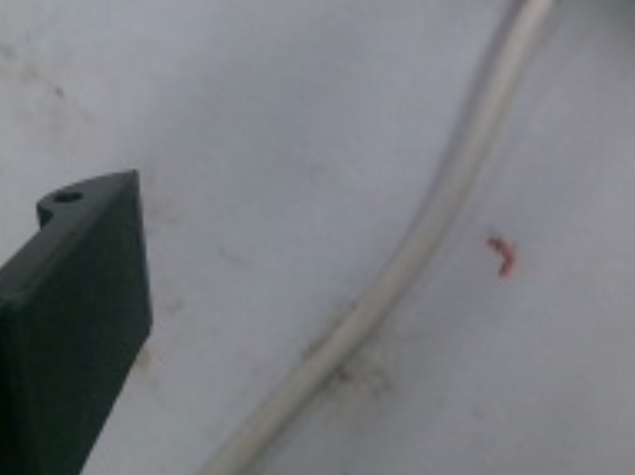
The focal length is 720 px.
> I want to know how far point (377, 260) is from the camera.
20.6cm
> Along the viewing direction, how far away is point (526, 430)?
19.9cm
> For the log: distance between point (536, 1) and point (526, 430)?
11.7cm
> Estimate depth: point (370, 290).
20.5cm
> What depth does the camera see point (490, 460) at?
20.0cm
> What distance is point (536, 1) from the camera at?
18.9cm
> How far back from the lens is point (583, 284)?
19.8cm
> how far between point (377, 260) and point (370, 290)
0.9cm
